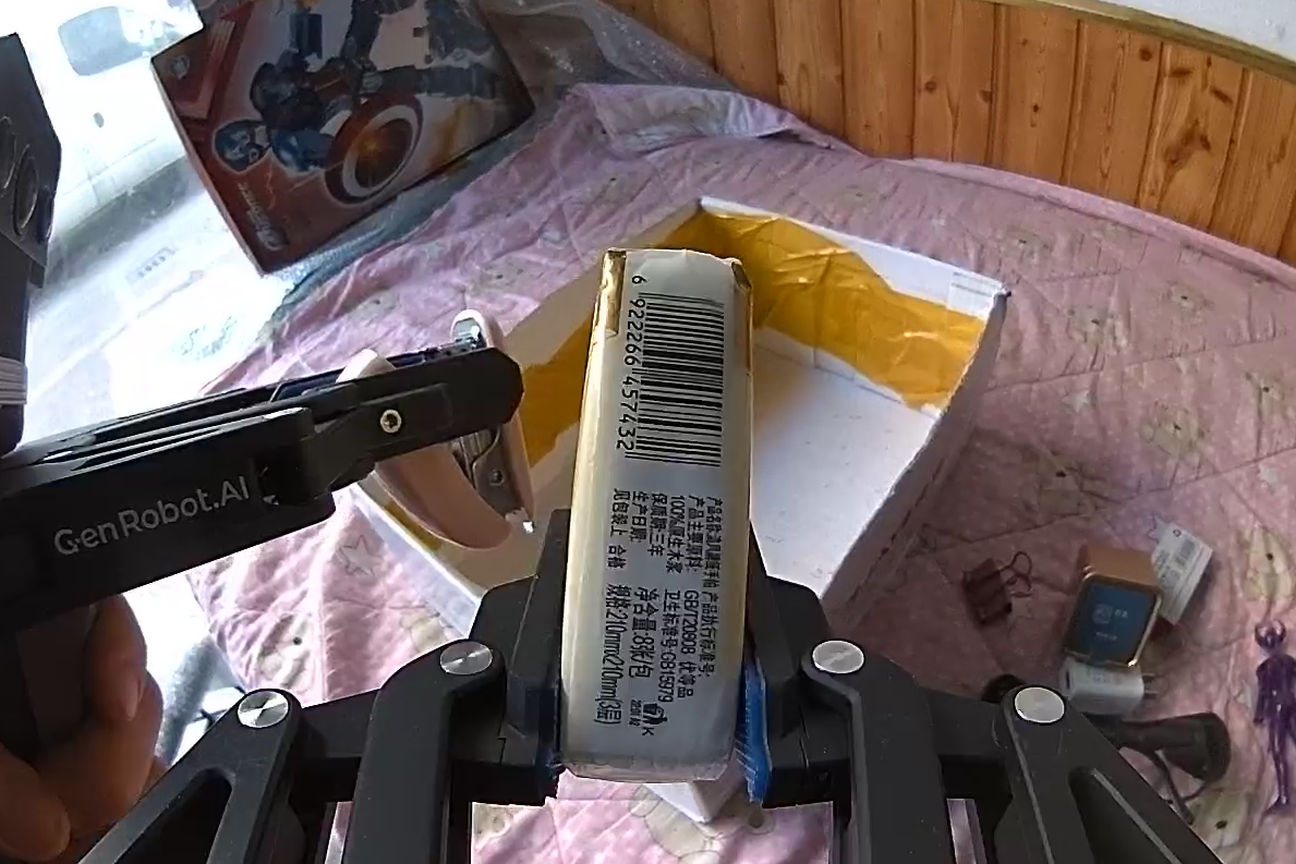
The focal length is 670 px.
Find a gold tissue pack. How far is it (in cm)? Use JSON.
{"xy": [667, 494], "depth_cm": 8.9}
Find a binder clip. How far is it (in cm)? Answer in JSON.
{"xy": [1000, 586], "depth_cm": 31.4}
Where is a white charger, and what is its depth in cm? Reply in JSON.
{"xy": [1103, 684], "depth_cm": 24.8}
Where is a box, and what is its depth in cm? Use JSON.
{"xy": [912, 472], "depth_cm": 26.1}
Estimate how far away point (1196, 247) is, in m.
0.525
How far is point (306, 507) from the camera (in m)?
0.099
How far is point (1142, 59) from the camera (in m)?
0.479
